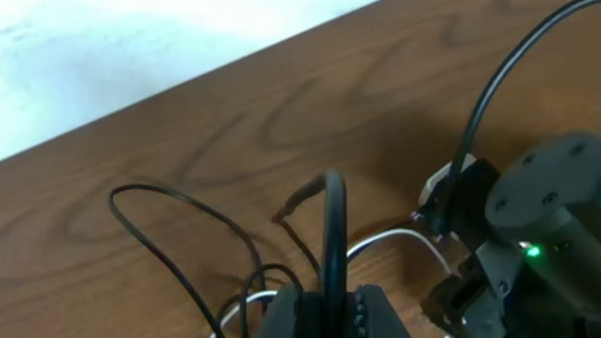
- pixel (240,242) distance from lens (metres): 0.458
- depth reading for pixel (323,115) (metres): 0.514
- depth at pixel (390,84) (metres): 0.529
